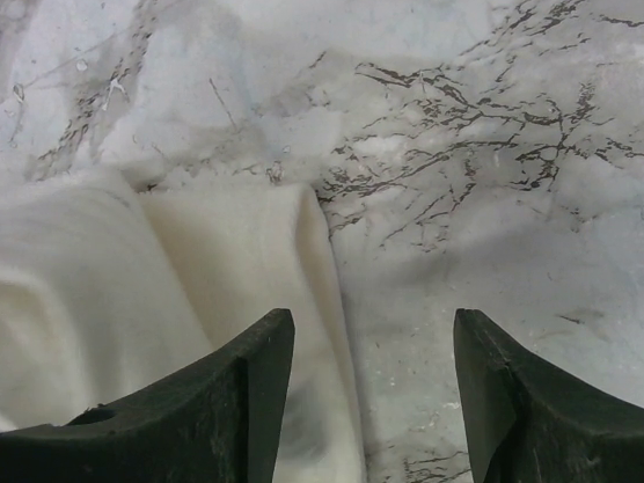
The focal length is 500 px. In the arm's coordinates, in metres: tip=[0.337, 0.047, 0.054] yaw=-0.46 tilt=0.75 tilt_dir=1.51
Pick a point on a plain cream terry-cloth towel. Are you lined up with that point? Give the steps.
Plain cream terry-cloth towel: at (241, 233)
Spot straight below the gripper: (416, 285)
Error right in the picture ≈ -0.073 m
Error up in the picture ≈ 0.016 m
Picture right, in the arm's axes = (cos(yaw), sin(yaw)) = (cos(-0.46), sin(-0.46)) = (0.896, -0.444)
Picture up, in the arm's axes = (-sin(yaw), cos(yaw)) = (0.444, 0.896)
Move = error right × picture right + error up × picture up = -0.073 × (0.896, -0.444) + 0.016 × (0.444, 0.896) = (-0.058, 0.047) m
Target = tip + move = (0.337, 0.047) + (-0.058, 0.047) = (0.279, 0.094) m
Length of the move = √((-0.058)² + 0.047²) = 0.075 m
Lined up (within 0.02 m)? 0.075 ≥ 0.02, so no
